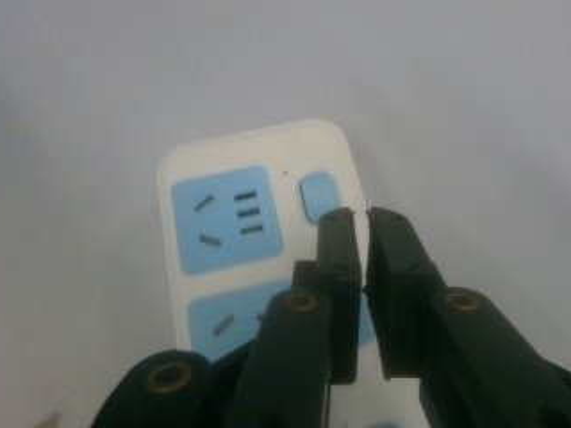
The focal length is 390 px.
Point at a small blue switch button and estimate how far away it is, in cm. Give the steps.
Location: (320, 195)
Edges: (304, 201), (335, 193)
Apparent span = sqrt((335 - 304)^2 + (201 - 193)^2) = 32 px
True span ≈ 1.1 cm
Depth = focal length * true span / apparent span = 390 * 1.1 / 32 = 13.4 cm
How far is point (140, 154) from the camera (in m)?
0.171
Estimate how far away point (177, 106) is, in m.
0.178
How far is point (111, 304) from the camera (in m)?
0.153
